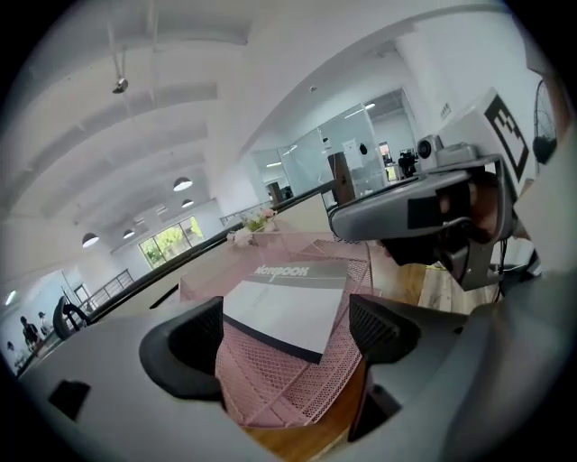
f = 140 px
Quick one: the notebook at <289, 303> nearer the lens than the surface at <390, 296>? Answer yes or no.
yes
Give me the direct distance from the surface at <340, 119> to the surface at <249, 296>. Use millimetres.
3747
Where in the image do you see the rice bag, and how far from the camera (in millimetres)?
no rice bag in this image
